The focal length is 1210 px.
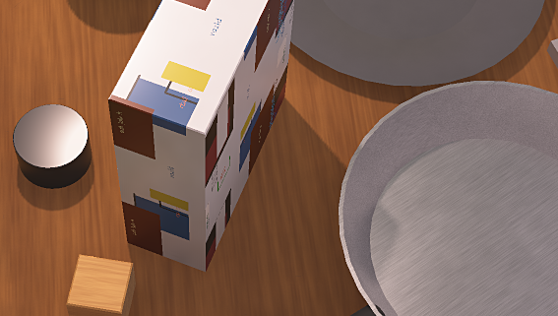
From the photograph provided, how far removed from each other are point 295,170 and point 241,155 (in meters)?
0.081

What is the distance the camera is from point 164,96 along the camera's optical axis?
0.716 metres

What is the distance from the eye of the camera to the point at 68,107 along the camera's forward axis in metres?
0.903

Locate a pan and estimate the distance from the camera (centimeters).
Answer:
(499,235), 90.1 centimeters

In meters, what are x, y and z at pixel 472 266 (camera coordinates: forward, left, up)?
(0.888, -0.142, -0.079)

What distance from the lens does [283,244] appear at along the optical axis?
89.3 centimetres

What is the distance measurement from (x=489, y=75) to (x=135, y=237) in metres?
0.317

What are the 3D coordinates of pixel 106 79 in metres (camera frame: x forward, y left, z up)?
(0.955, 0.136, 0.062)

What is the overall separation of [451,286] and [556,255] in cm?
8.5

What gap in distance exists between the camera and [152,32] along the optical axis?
0.738 m

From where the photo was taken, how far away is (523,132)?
935mm

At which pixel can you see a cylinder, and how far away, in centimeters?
(52, 146), 88.7 centimeters

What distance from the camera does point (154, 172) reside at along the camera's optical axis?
2.536ft

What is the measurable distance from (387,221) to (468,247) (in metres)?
0.063

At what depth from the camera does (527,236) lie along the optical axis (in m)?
0.902

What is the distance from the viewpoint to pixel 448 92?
36.02 inches
